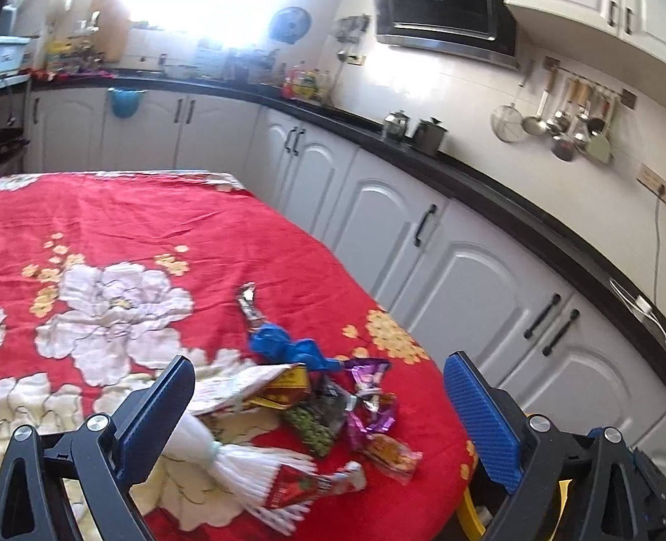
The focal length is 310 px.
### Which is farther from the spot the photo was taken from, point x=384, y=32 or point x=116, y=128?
point x=384, y=32

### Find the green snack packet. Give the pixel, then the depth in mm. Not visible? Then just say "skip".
x=316, y=420, 223 millimeters

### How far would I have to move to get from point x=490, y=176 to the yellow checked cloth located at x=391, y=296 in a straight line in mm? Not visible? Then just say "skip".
skip

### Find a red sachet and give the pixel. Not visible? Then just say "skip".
x=303, y=487

